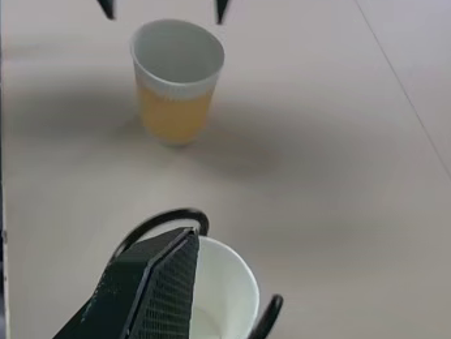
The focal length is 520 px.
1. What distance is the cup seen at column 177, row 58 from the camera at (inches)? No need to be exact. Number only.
16
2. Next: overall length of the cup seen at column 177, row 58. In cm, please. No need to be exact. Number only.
10
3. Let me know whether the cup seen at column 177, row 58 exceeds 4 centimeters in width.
yep
